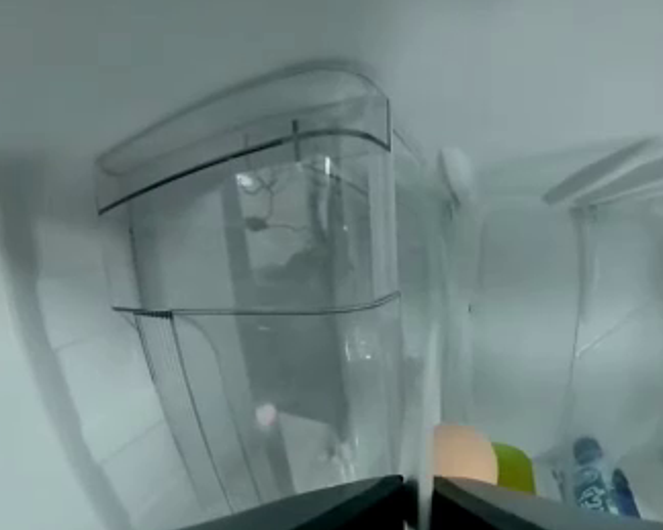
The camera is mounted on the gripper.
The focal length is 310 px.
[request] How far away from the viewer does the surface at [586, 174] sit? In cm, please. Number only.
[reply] 17.8
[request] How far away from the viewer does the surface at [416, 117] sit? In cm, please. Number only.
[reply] 13.0
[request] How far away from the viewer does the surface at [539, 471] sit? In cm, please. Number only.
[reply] 31.6
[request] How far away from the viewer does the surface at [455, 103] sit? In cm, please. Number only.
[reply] 11.2
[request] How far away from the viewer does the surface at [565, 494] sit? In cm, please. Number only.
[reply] 25.4
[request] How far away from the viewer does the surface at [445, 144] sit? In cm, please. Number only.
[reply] 16.0
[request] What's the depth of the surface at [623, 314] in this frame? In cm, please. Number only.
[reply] 27.8
